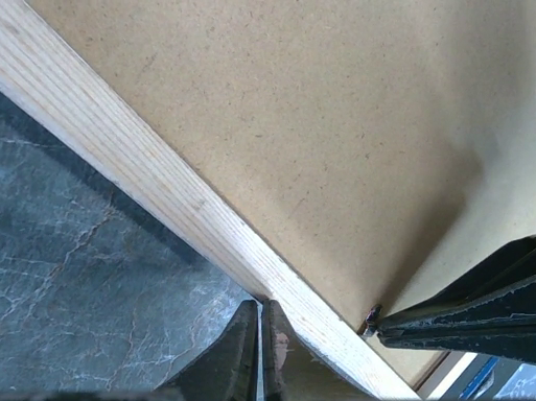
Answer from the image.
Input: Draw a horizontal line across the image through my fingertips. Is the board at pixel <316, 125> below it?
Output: No.
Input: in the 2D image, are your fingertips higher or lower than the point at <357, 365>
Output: The fingertips are higher in the 2D image.
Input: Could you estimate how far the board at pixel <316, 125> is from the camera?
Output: Maybe 14.0cm.
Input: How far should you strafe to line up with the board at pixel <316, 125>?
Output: Roughly 1.8cm to the right.
